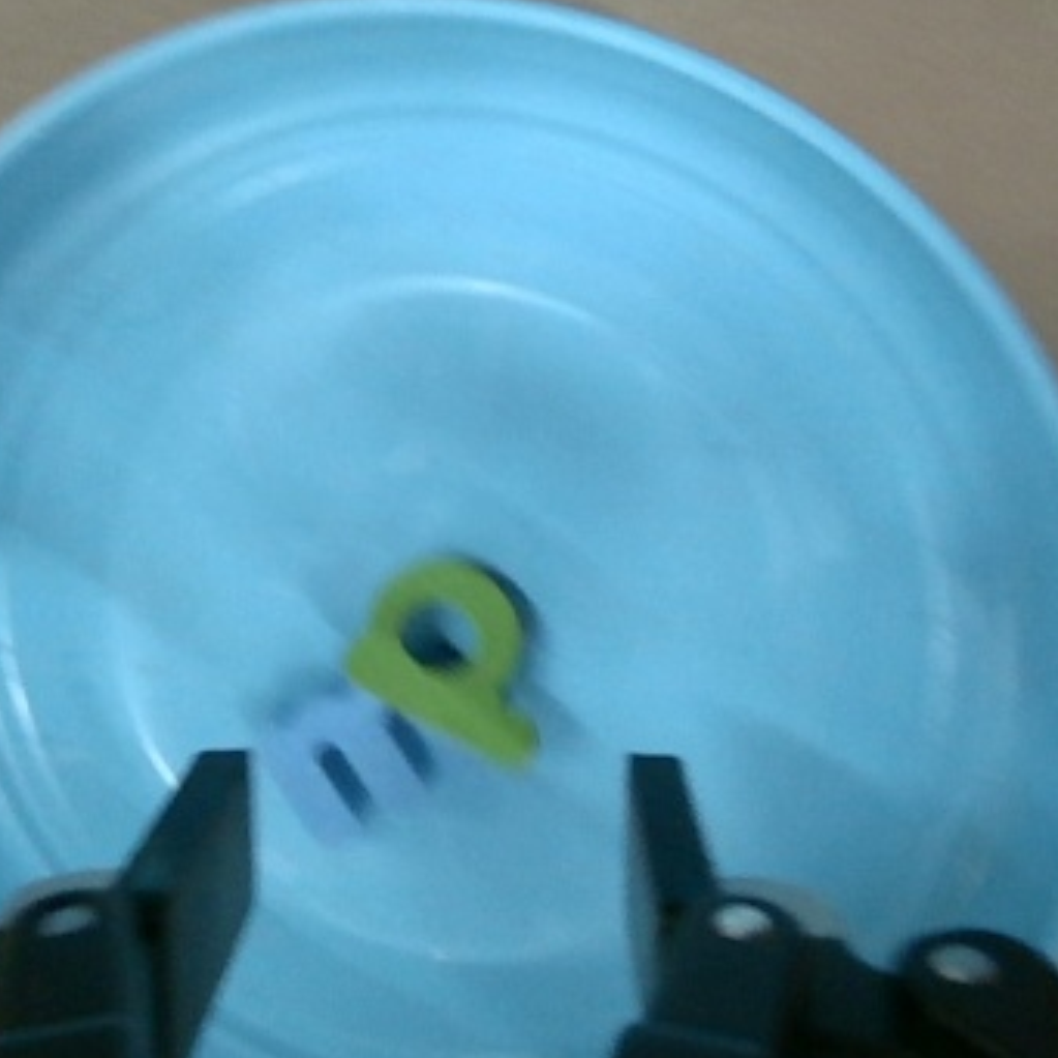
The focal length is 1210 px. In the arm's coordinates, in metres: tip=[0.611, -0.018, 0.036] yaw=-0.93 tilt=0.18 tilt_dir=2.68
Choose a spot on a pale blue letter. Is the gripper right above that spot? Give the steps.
Pale blue letter: at (336, 767)
Spot straight below the gripper: (480, 744)
Offset right in the image ≈ -0.026 m
Offset up in the image ≈ -0.006 m
Image right, in the arm's axes = (cos(yaw), sin(yaw)) = (cos(-0.93), sin(-0.93)) = (0.598, -0.802)
Image up, in the arm's axes = (-sin(yaw), cos(yaw)) = (0.802, 0.598)
Move = offset right * image right + offset up * image up = -0.026 * (0.598, -0.802) + (-0.006) * (0.802, 0.598) = (-0.020, 0.017) m
Goal = tip + move = (0.611, -0.018) + (-0.020, 0.017) = (0.591, -0.001) m
Length of the move = sqrt((-0.020)^2 + 0.017^2) = 0.026 m
Lined up (within 0.02 m)? 0.026 >= 0.02, so no
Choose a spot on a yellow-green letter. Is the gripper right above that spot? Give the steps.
Yellow-green letter: at (448, 659)
Spot straight below the gripper: (480, 744)
Offset right in the image ≈ -0.004 m
Offset up in the image ≈ 0.016 m
Image right, in the arm's axes = (cos(yaw), sin(yaw)) = (cos(-0.93), sin(-0.93)) = (0.598, -0.802)
Image up, in the arm's axes = (-sin(yaw), cos(yaw)) = (0.802, 0.598)
Move = offset right * image right + offset up * image up = -0.004 * (0.598, -0.802) + 0.016 * (0.802, 0.598) = (0.010, 0.013) m
Goal = tip + move = (0.611, -0.018) + (0.010, 0.013) = (0.621, -0.005) m
Length of the move = sqrt(0.010^2 + 0.013^2) = 0.016 m
Lined up (within 0.02 m)? 0.016 < 0.02, so yes
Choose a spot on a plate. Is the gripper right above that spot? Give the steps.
Plate: at (752, 395)
Spot straight below the gripper: (480, 744)
Offset right in the image ≈ 0.043 m
Offset up in the image ≈ 0.061 m
Image right, in the arm's axes = (cos(yaw), sin(yaw)) = (cos(-0.93), sin(-0.93)) = (0.598, -0.802)
Image up, in the arm's axes = (-sin(yaw), cos(yaw)) = (0.802, 0.598)
Move = offset right * image right + offset up * image up = 0.043 * (0.598, -0.802) + 0.061 * (0.802, 0.598) = (0.075, 0.002) m
Goal = tip + move = (0.611, -0.018) + (0.075, 0.002) = (0.686, -0.016) m
Length of the move = sqrt(0.075^2 + 0.002^2) = 0.075 m
Lined up (within 0.02 m)? 0.075 >= 0.02, so no
